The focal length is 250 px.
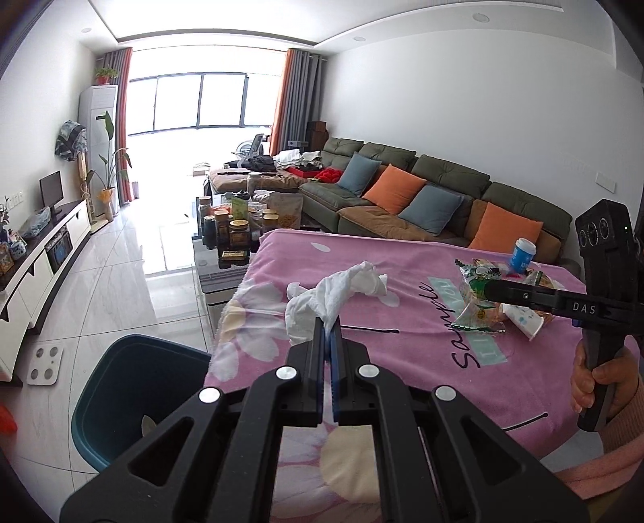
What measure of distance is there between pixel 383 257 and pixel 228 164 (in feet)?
10.180

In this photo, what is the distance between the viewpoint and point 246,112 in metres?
3.938

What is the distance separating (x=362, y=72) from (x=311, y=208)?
78.00 inches

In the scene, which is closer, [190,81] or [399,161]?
[399,161]

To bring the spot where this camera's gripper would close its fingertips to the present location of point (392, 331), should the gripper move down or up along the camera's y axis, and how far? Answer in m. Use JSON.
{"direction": "down", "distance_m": 0.045}

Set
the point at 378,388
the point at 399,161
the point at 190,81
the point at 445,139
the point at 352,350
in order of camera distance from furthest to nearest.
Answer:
the point at 190,81, the point at 399,161, the point at 445,139, the point at 352,350, the point at 378,388

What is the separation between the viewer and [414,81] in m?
1.847

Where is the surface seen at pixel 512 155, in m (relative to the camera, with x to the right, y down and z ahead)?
(1.355, -0.745, 1.278)

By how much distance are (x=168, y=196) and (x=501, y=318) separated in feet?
12.102

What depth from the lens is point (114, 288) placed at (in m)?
1.168

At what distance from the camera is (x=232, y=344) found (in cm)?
21.6

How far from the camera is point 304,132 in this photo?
3.306m

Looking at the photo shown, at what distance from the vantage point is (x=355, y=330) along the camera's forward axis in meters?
0.252

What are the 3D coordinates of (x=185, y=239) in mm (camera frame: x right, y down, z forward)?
(-1183, -160, 1864)

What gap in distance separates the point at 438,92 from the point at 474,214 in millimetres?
1221

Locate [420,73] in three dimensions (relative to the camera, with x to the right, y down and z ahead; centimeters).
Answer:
(92.9, -179.2, 175.9)

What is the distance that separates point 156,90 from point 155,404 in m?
4.904

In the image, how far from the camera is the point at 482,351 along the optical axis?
0.768 feet

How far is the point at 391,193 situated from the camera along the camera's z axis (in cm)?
184.2

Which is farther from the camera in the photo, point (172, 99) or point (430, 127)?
point (172, 99)

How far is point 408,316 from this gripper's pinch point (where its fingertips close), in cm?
18.8

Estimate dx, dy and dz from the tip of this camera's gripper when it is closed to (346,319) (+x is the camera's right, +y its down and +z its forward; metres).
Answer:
(0.025, 0.032, 0.134)

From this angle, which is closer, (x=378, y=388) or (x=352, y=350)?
(x=378, y=388)

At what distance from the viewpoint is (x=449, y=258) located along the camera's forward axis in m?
0.442

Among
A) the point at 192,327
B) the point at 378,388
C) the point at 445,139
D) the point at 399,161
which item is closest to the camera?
the point at 378,388

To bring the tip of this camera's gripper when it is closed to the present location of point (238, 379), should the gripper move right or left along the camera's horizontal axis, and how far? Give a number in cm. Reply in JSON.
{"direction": "left", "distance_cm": 7.3}

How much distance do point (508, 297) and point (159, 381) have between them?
0.390m
